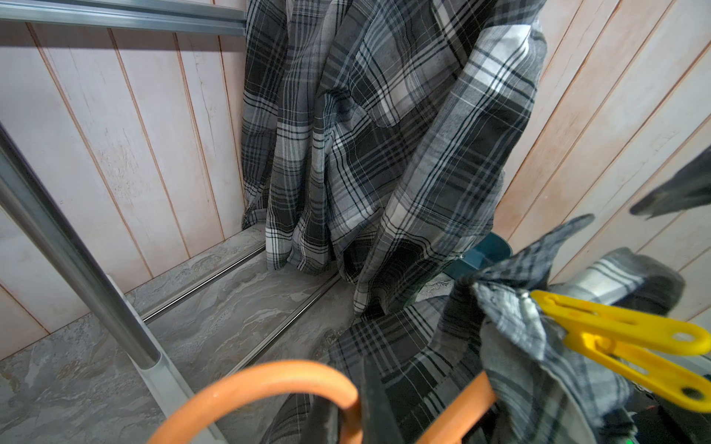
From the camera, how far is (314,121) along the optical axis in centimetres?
31.0

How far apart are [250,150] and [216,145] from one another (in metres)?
0.057

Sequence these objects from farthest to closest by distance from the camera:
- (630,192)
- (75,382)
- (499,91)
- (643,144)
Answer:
(630,192), (643,144), (75,382), (499,91)

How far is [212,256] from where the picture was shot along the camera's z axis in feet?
1.648

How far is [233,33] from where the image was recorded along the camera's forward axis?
0.361 metres

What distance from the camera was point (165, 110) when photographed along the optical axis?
1.216 feet

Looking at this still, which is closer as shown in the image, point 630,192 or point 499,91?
point 499,91

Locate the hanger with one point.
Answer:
(269,375)

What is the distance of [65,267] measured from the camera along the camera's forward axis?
18.1cm

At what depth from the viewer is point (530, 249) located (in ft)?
0.405

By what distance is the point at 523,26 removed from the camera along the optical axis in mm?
174

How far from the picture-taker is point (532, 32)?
0.184 metres

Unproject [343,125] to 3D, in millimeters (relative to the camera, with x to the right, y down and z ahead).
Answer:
(-8, -119, 310)

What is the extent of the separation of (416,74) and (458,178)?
0.107 m

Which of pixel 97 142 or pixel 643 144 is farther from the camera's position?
pixel 643 144

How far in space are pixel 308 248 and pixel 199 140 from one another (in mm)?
255

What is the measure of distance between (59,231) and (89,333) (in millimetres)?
304

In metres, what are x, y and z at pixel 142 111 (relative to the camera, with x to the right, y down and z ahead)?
(-0.290, -0.153, 0.350)
